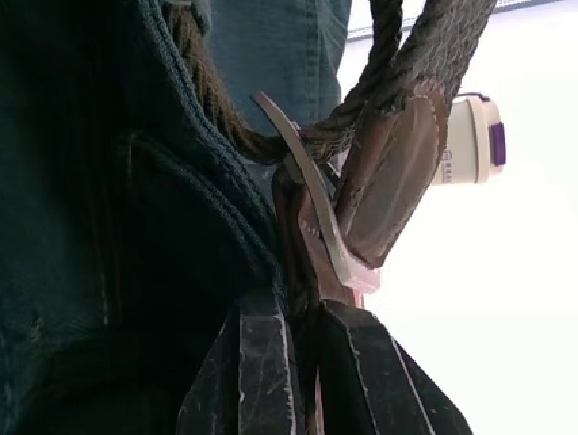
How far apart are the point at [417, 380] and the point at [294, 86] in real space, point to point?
Roughly 24.0 centimeters in a straight line.
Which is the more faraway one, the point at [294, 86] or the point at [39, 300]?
The point at [294, 86] is farther.
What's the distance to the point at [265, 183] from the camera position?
Maybe 10.7 centimeters.
